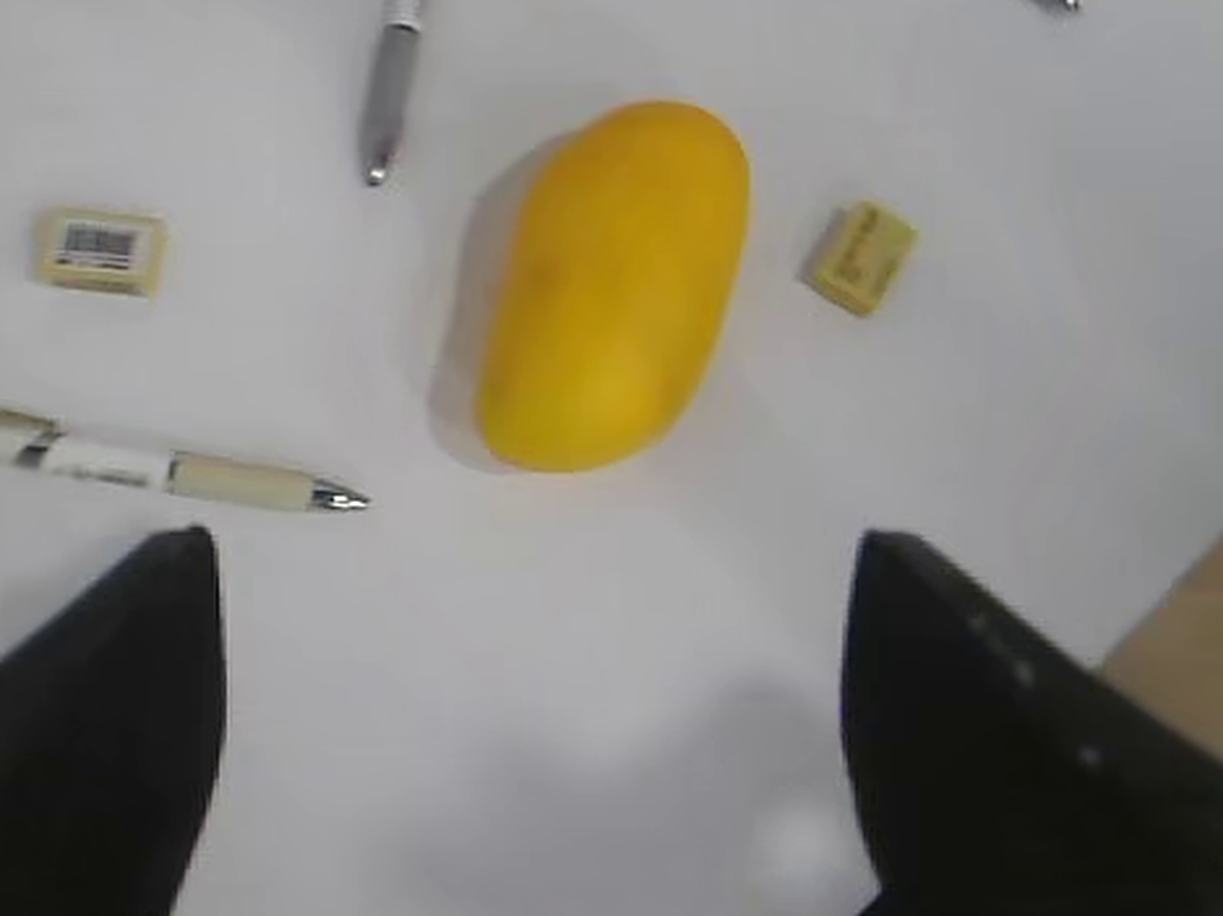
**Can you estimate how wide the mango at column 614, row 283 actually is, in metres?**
Maybe 0.063 m.

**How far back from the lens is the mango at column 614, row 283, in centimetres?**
I'd estimate 34.3 cm.

